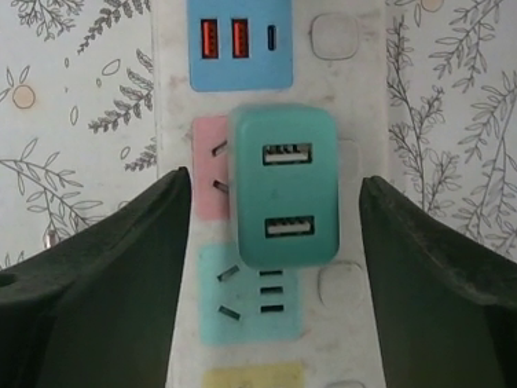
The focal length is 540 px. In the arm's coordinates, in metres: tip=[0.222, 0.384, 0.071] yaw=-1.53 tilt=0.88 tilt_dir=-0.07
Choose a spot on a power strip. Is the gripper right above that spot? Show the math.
Power strip: at (275, 362)
Where the gripper would land: (274, 185)
Error right in the picture ≈ 0.004 m
Error up in the picture ≈ -0.063 m
Picture right, in the arm's axes = (cos(yaw), sin(yaw)) = (cos(-1.53), sin(-1.53)) = (0.041, -0.999)
Picture up, in the arm's axes = (-sin(yaw), cos(yaw)) = (0.999, 0.041)
Move = error right × picture right + error up × picture up = 0.004 × (0.041, -0.999) + (-0.063) × (0.999, 0.041) = (-0.063, -0.007) m
Target = tip + move = (0.222, 0.384) + (-0.063, -0.007) = (0.159, 0.377) m
Distance to move = √((-0.063)² + (-0.007)²) = 0.063 m
Lined up (within 0.02 m)? 0.063 ≥ 0.02, so no
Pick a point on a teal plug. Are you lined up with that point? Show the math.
Teal plug: at (282, 145)
Where the gripper would land: (274, 185)
Error right in the picture ≈ 0.000 m
Error up in the picture ≈ 0.012 m
Picture right, in the arm's axes = (cos(yaw), sin(yaw)) = (cos(-1.53), sin(-1.53)) = (0.041, -0.999)
Picture up, in the arm's axes = (-sin(yaw), cos(yaw)) = (0.999, 0.041)
Move = error right × picture right + error up × picture up = 0.000 × (0.041, -0.999) + 0.012 × (0.999, 0.041) = (0.012, 0.000) m
Target = tip + move = (0.222, 0.384) + (0.012, 0.000) = (0.234, 0.384) m
Distance to move = √(0.012² + 0.000²) = 0.012 m
Lined up (within 0.02 m)? 0.012 < 0.02, so yes
